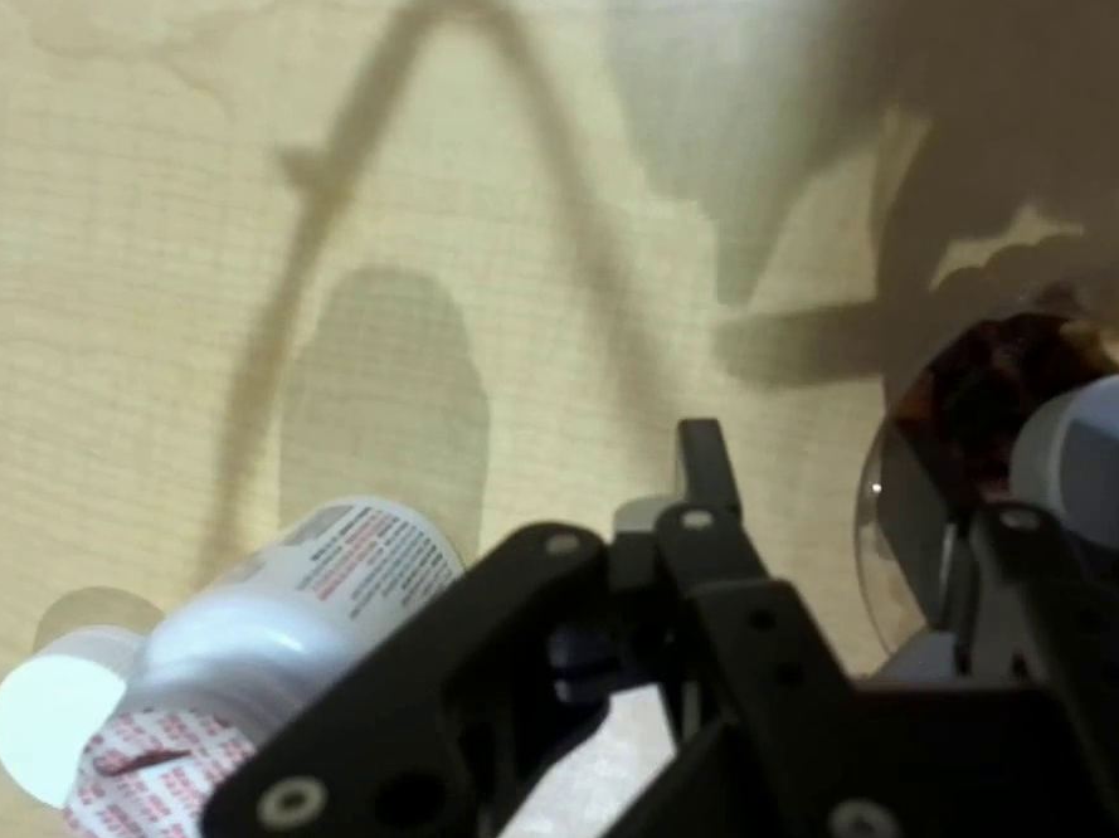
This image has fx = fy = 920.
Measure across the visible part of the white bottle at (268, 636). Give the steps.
Physical span ≈ 12.9 cm
Edge pixels: (7, 770), (449, 545)
Apparent span = √((449 − 7)² + (770 − 545)²) = 496 px
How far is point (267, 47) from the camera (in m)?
0.212
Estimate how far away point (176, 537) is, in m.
0.238
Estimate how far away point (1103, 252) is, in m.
0.206
